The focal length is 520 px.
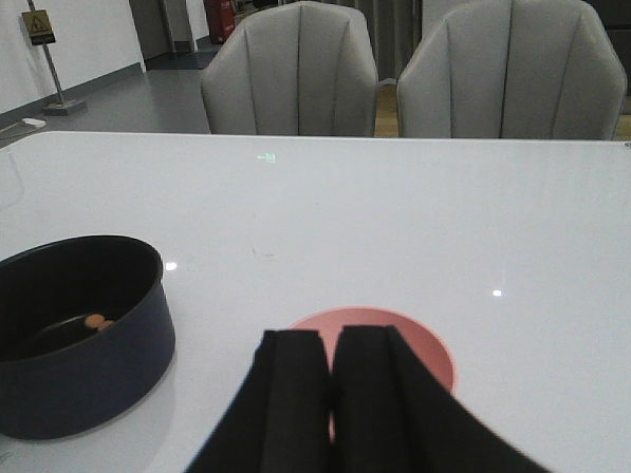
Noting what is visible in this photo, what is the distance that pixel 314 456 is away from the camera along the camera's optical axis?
7.3 centimetres

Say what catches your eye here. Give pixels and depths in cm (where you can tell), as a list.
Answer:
- pink bowl (429, 351): 38.1 cm
- ham (97, 323)

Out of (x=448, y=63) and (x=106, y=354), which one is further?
(x=448, y=63)

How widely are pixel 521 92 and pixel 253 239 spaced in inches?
33.13

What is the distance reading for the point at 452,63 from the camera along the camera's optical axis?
3.933ft

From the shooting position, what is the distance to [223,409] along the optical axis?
40.8 cm

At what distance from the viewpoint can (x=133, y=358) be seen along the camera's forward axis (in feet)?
1.299

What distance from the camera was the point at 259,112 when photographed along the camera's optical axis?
1419mm

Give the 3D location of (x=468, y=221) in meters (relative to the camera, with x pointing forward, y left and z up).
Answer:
(0.630, -0.186, 0.019)

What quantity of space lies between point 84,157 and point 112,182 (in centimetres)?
15.4

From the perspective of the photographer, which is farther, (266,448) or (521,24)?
(521,24)

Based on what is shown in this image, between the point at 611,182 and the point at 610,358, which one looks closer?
the point at 610,358

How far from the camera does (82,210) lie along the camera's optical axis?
0.754 m

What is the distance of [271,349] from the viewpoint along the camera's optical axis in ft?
0.335

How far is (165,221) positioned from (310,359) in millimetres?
639

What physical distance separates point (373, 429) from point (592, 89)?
1.184 m

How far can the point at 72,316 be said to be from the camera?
50.7cm

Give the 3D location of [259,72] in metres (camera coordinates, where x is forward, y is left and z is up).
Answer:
(1.382, 0.149, 0.438)
